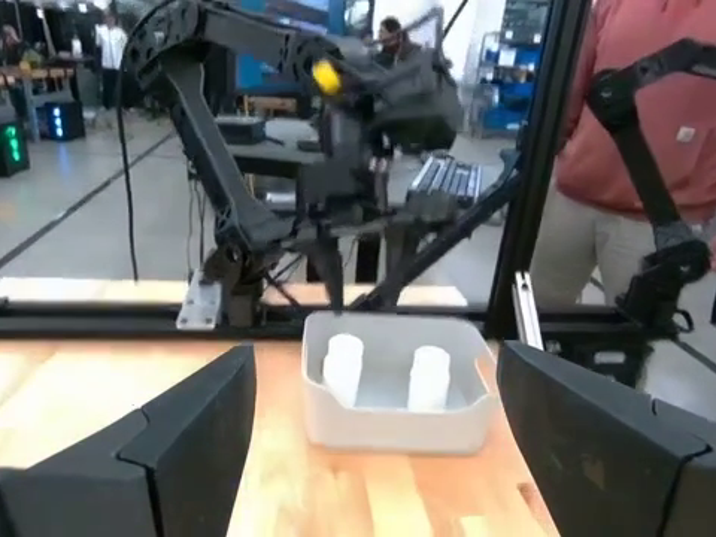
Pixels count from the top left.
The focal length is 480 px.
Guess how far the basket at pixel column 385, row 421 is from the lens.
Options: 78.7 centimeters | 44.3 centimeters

44.3 centimeters

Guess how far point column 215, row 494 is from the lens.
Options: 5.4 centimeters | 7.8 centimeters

7.8 centimeters

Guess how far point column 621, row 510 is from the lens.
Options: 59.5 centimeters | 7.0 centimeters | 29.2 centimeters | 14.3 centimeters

7.0 centimeters

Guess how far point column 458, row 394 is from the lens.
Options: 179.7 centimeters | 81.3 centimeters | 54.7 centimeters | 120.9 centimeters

54.7 centimeters

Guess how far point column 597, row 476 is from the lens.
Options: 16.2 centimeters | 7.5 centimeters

7.5 centimeters

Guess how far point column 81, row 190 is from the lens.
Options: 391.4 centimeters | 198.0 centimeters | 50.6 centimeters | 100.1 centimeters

391.4 centimeters

